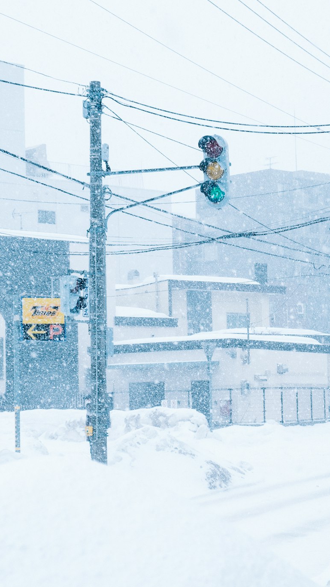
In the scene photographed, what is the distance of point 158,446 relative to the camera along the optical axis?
17305 millimetres

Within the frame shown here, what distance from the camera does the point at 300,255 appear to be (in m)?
67.7

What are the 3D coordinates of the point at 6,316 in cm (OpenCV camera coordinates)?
(-810, 115, 3647)

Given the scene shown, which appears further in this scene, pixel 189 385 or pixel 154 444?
pixel 189 385

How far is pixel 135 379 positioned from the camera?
128 feet

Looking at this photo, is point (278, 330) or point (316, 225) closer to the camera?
point (278, 330)

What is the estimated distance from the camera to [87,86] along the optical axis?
574 inches

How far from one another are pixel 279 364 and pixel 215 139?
3074cm

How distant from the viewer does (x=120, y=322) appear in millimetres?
42438

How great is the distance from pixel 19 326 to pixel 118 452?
3983 millimetres

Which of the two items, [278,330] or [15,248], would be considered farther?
[278,330]

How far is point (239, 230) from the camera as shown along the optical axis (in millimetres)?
68677

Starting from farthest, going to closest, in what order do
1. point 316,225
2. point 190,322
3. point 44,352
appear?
point 316,225 → point 190,322 → point 44,352

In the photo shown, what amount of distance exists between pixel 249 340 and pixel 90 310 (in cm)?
2508

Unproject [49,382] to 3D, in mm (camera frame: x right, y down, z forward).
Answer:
(-5873, 4495, 36114)

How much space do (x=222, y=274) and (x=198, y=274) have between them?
2288mm

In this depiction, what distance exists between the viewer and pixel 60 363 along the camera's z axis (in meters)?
36.5

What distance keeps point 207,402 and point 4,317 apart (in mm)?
11252

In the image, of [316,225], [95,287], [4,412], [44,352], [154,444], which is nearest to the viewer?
[95,287]

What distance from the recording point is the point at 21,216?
54843 millimetres

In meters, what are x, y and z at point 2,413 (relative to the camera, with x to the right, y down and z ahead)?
(-6.39, 4.75, 28.08)

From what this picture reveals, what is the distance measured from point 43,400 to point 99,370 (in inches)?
908

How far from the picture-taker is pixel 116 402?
38.6m
